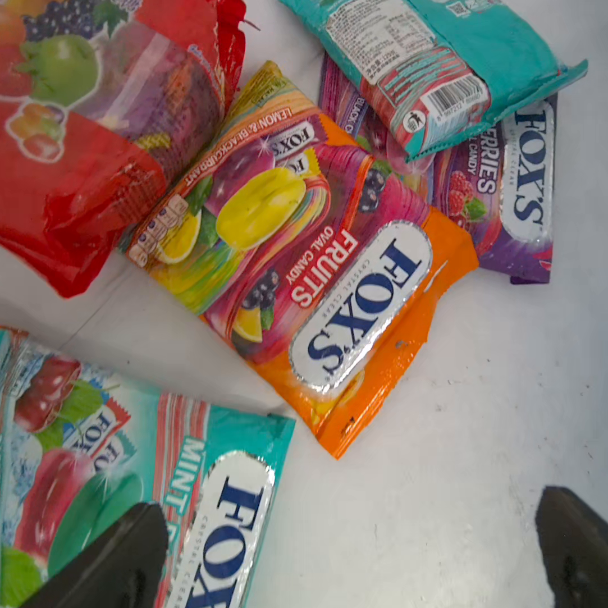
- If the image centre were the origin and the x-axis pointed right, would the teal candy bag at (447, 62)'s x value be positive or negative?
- positive
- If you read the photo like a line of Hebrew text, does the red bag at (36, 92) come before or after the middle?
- after
